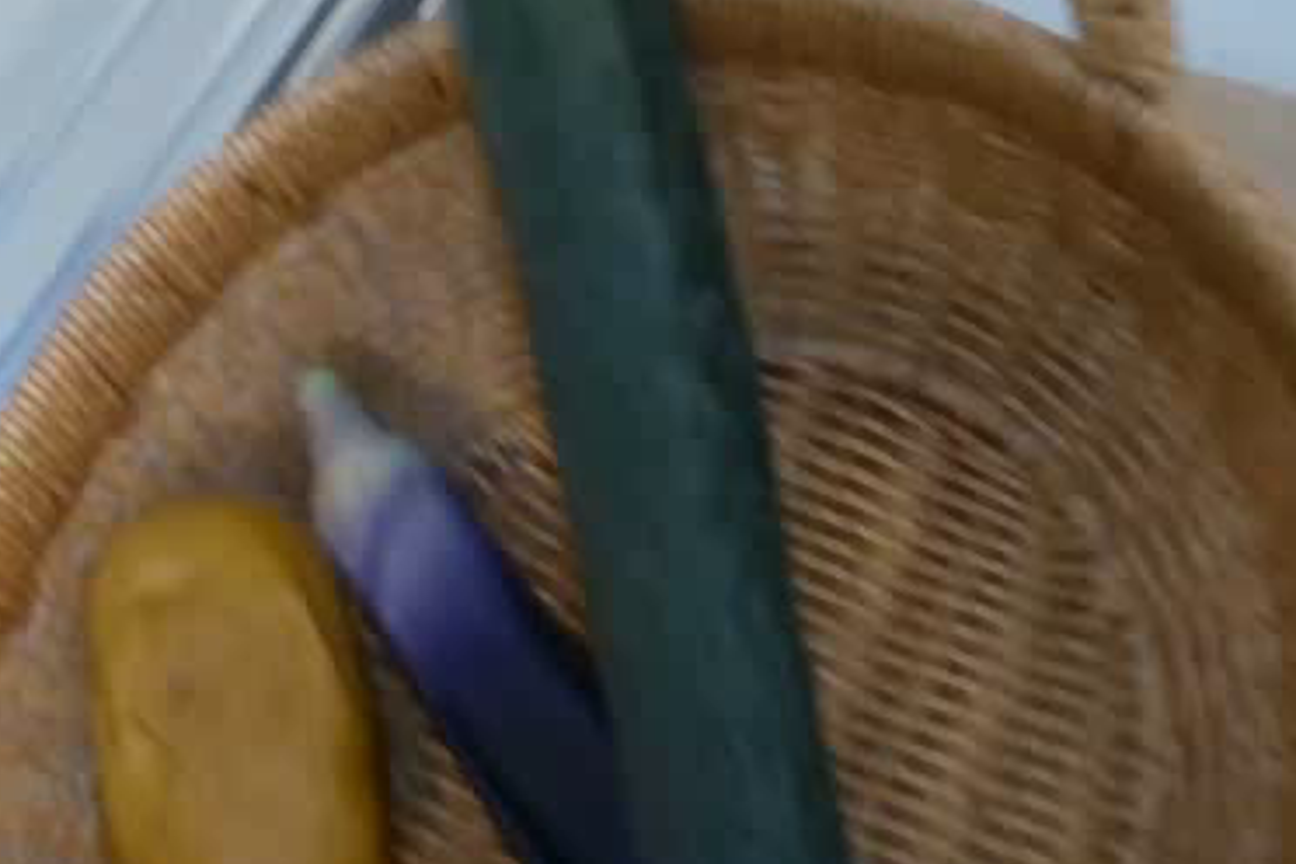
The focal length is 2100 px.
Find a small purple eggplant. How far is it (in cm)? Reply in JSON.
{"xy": [468, 642], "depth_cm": 40.8}
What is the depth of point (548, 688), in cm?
40.4
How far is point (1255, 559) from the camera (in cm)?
38.0
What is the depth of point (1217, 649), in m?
0.386
